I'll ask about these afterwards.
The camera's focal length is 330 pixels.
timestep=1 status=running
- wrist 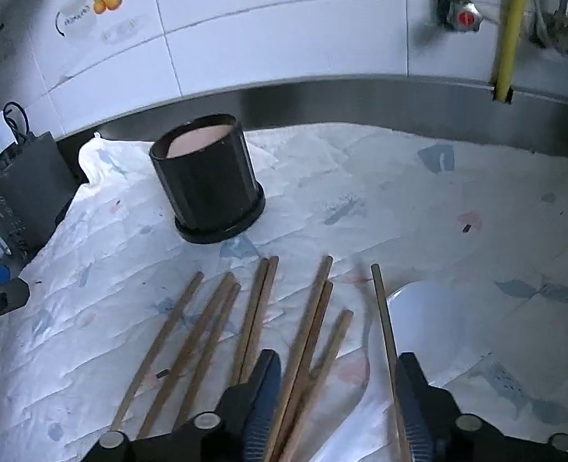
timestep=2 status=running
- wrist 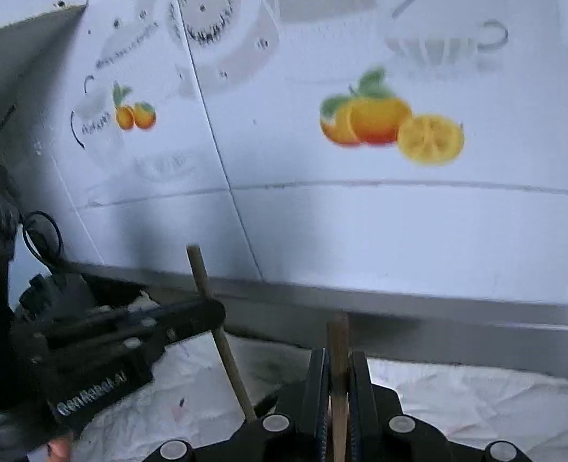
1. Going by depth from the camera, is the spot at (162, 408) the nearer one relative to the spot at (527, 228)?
No.
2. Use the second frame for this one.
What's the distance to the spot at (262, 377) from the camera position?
14.4 inches.
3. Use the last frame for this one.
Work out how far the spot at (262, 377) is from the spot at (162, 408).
5.7 inches.
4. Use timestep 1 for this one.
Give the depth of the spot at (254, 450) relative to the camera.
2.9 inches.
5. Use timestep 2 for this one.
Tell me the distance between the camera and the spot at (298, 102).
8.9 inches.
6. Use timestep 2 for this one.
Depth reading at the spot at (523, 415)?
8.2 inches.
